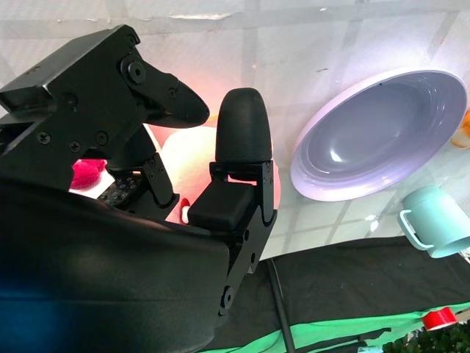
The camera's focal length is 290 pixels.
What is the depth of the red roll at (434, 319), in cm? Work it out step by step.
Physical span ≈ 9.7 cm
Edges: (423, 323), (454, 314)
Apparent span = √((454 - 423)² + (323 - 314)²) = 32 px
Distance = focal length × physical span / apparent span = 290 × 9.7 / 32 = 87.9 cm
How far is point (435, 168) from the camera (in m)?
0.44
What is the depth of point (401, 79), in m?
0.27
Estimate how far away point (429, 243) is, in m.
0.43
